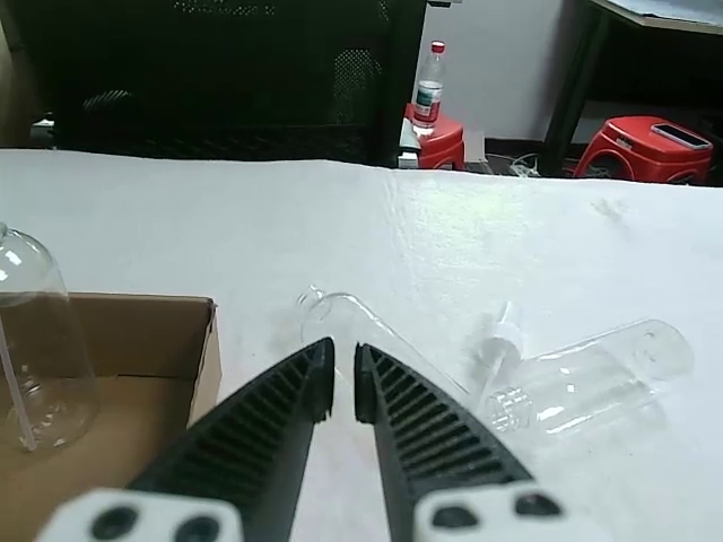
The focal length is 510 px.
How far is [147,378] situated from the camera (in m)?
0.253

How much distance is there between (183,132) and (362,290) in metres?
0.443

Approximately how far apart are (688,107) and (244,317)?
202.7cm

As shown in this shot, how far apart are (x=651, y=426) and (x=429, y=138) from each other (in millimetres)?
1103

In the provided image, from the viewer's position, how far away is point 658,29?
1.504 metres

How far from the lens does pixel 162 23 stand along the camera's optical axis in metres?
0.581

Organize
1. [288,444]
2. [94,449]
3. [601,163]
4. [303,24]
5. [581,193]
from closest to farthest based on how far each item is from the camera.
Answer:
[288,444]
[94,449]
[581,193]
[303,24]
[601,163]

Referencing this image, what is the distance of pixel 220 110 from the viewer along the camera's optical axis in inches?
25.40

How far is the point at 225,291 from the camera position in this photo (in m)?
0.317

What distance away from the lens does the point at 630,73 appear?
1748 mm

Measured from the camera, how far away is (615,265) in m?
0.384

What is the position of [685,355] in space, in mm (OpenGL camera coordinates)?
(192, -51, -313)

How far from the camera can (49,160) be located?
42.2 cm

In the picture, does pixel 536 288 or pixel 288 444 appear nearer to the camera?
pixel 288 444

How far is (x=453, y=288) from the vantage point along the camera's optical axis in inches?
13.49

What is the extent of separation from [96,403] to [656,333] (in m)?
0.321

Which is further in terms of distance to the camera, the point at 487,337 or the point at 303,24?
the point at 303,24

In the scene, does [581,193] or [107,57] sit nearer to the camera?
[581,193]

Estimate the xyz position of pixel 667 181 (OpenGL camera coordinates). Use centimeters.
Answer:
(82.5, 25.3, -143.1)

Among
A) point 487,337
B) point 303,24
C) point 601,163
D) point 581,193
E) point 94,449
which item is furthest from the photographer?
point 601,163

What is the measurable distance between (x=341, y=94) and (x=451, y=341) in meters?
0.441

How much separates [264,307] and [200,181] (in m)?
0.167

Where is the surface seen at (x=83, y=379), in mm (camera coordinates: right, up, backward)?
(-123, -46, -217)
